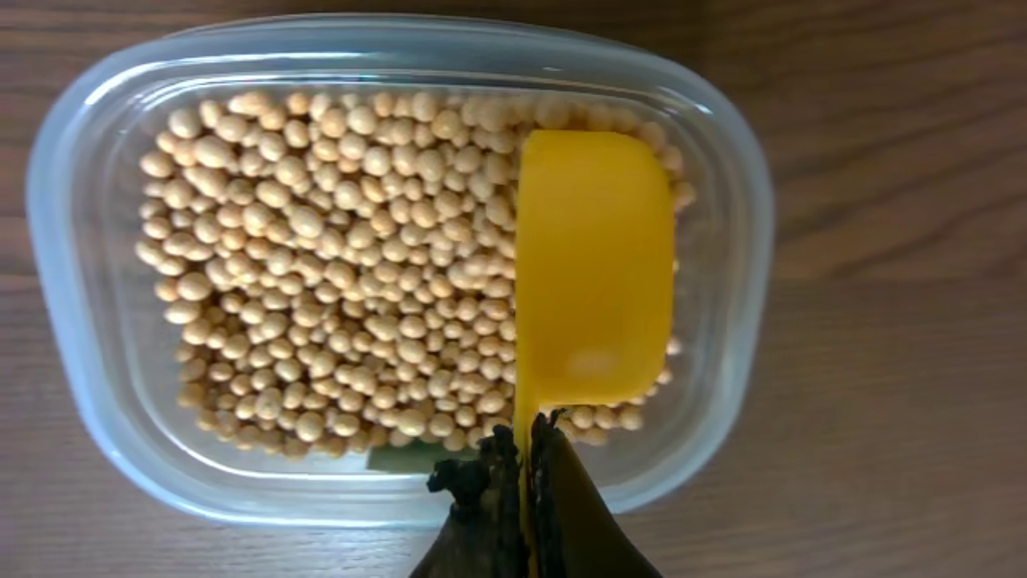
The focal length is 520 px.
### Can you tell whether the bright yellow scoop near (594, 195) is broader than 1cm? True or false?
true

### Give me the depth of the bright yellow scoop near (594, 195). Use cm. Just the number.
10.0

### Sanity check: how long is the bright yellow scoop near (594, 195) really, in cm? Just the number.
5.6

